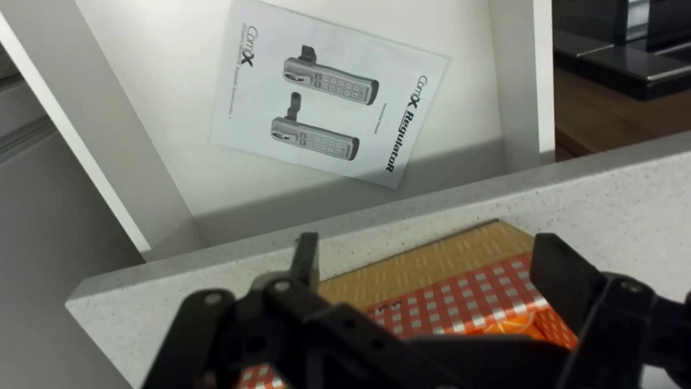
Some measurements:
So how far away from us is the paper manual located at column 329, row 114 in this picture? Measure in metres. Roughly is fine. 0.41m
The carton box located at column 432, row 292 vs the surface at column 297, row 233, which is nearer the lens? the carton box located at column 432, row 292
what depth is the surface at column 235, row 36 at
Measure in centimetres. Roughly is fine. 37cm
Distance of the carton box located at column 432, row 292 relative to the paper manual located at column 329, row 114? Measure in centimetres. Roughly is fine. 23cm
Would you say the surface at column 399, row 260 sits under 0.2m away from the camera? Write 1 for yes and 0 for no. 0
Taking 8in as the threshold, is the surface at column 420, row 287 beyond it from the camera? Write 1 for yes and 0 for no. 1
